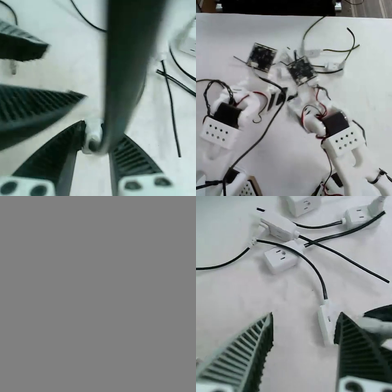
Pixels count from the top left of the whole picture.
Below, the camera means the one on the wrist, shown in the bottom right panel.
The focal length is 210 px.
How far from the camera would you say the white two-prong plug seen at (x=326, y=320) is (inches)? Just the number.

10

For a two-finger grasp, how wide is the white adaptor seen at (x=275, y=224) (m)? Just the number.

0.03

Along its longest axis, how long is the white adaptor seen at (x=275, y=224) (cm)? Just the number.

6

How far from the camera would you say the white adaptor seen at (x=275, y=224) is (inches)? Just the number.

11

